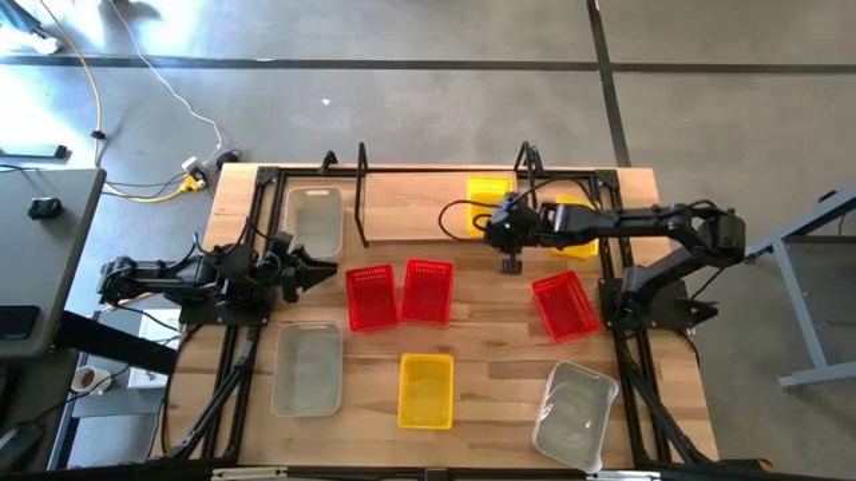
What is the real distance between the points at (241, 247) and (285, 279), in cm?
10.2
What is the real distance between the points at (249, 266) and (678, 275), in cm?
81.3
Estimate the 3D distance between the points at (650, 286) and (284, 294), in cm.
73.3
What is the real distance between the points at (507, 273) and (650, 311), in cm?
32.3
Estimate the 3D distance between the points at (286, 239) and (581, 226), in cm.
56.3
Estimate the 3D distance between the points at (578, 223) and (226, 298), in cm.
72.9
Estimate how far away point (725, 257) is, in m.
0.666
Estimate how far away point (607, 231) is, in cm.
74.7
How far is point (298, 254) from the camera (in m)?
0.971
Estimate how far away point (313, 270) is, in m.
0.867
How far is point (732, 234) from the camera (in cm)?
66.9
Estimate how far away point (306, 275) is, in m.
0.872
